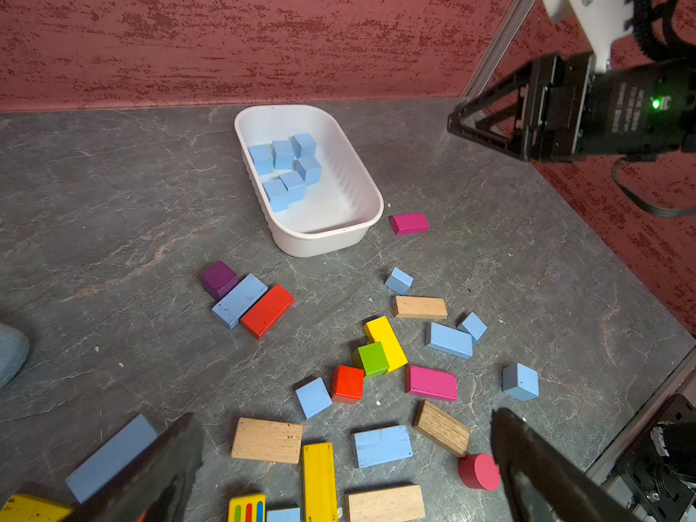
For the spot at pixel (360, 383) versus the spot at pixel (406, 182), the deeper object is the spot at pixel (406, 182).
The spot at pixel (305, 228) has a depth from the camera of 17.2 inches.
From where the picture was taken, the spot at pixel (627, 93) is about 8.0 inches away.
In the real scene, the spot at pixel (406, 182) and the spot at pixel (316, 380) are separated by 15.1 inches, point to point.
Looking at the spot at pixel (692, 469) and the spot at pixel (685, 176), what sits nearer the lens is the spot at pixel (692, 469).
